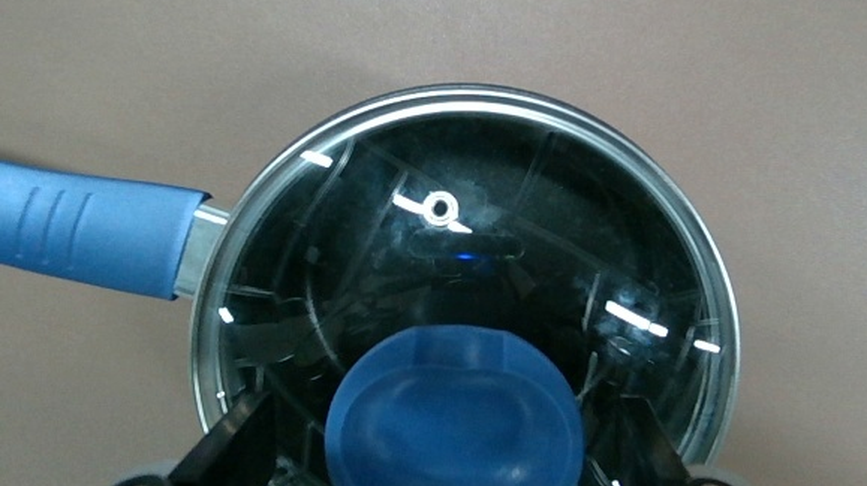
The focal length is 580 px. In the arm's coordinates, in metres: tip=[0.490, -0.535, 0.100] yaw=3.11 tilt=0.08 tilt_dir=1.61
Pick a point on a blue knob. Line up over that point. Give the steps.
Blue knob: at (452, 435)
Going straight down, the gripper lands at: (447, 406)
Error right in the image ≈ 0.004 m
Error up in the image ≈ 0.011 m (as if seen from straight overhead; perspective puts the point's pixel below the landing spot)
Image right, in the arm's axes = (cos(yaw), sin(yaw)) = (cos(3.11), sin(3.11)) = (-1.000, 0.032)
Image up, in the arm's axes = (-sin(yaw), cos(yaw)) = (-0.032, -1.000)
Move = error right × image right + error up × image up = 0.004 × (-1.000, 0.032) + 0.011 × (-0.032, -1.000) = (-0.004, -0.011) m
New position = tip + move = (0.490, -0.535) + (-0.004, -0.011) = (0.486, -0.546) m
Distance to move = √((-0.004)² + (-0.011)²) = 0.012 m
Already lined up (within 0.02 m)? 0.012 < 0.02, so yes
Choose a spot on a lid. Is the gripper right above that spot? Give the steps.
Lid: at (466, 272)
Going straight down, the gripper lands at: (447, 406)
Error right in the image ≈ 0.006 m
Error up in the image ≈ 0.036 m
Image right, in the arm's axes = (cos(yaw), sin(yaw)) = (cos(3.11), sin(3.11)) = (-1.000, 0.032)
Image up, in the arm's axes = (-sin(yaw), cos(yaw)) = (-0.032, -1.000)
Move = error right × image right + error up × image up = 0.006 × (-1.000, 0.032) + 0.036 × (-0.032, -1.000) = (-0.007, -0.036) m
New position = tip + move = (0.490, -0.535) + (-0.007, -0.036) = (0.483, -0.571) m
Distance to move = √((-0.007)² + (-0.036)²) = 0.037 m
Lined up (within 0.02 m)? 0.037 ≥ 0.02, so no
